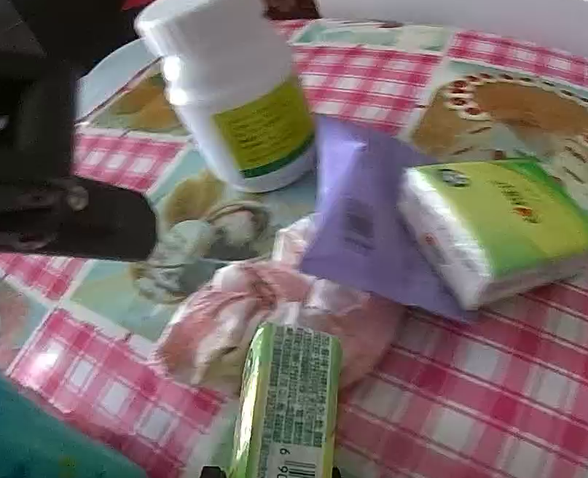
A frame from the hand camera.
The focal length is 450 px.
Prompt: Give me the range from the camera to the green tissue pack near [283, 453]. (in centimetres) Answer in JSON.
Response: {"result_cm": 8.5}

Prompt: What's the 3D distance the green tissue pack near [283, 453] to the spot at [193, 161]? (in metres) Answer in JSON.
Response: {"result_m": 0.202}

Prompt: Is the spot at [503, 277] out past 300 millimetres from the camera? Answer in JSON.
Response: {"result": false}

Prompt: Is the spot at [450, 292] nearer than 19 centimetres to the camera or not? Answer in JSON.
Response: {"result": true}

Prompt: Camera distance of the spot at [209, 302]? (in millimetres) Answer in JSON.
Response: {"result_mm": 147}

